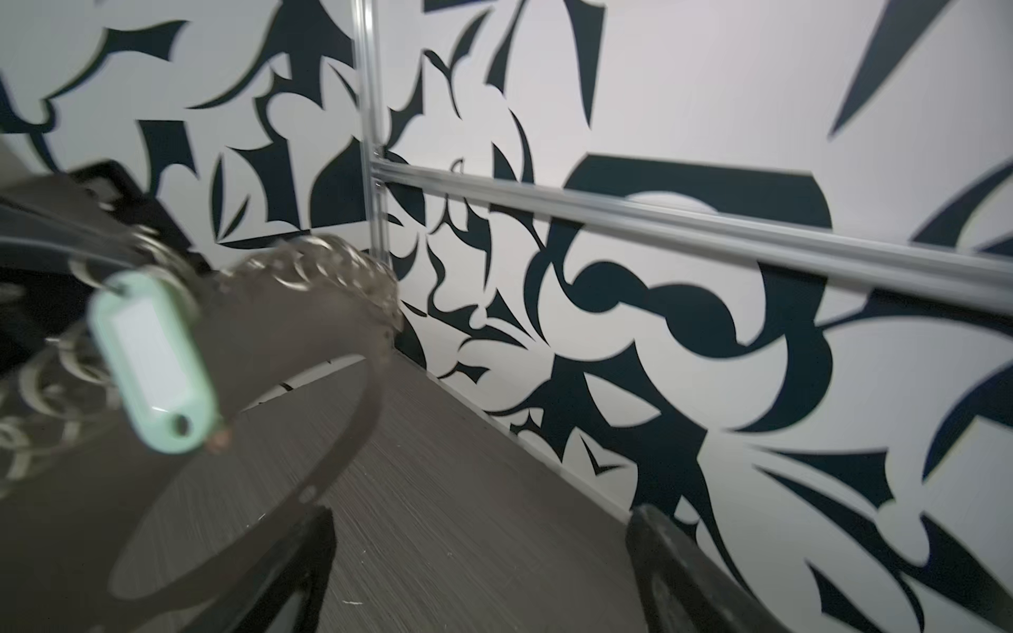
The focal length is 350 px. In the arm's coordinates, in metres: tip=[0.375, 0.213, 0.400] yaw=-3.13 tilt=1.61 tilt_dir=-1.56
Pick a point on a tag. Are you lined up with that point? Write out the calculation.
Tag: at (142, 313)
Going straight down, the gripper lands: below the image
Offset right in the image ≈ -0.094 m
Offset up in the image ≈ 0.025 m
Image right, in the arm's axes = (cos(yaw), sin(yaw)) = (cos(-3.13), sin(-3.13)) = (-1.000, -0.012)
Image up, in the arm's axes = (-sin(yaw), cos(yaw)) = (0.012, -1.000)
Move = offset right · image right + offset up · image up = -0.094 · (-1.000, -0.012) + 0.025 · (0.012, -1.000) = (0.094, -0.024) m
New position = tip + move = (0.375, 0.213) + (0.094, -0.024) = (0.469, 0.189) m
Length of the move = √(0.094² + (-0.024)²) = 0.097 m
Lined up (within 0.02 m)? 0.097 ≥ 0.02, so no
